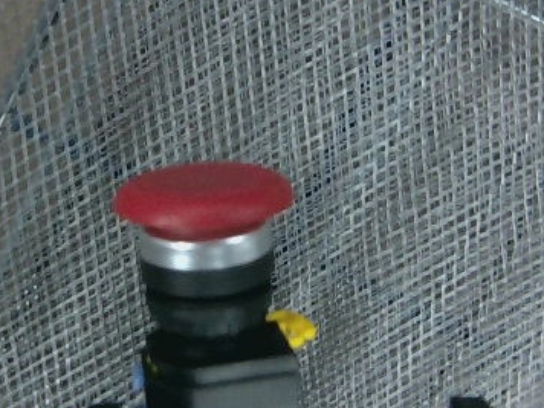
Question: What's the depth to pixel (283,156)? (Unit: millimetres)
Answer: about 233 millimetres

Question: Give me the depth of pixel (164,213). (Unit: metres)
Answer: about 0.187 metres

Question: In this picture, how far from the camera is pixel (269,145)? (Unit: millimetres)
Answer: about 232 millimetres

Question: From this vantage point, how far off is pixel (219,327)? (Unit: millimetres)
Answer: about 194 millimetres

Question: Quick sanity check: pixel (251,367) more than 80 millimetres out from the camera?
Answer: yep

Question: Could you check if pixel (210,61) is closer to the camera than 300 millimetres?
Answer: yep

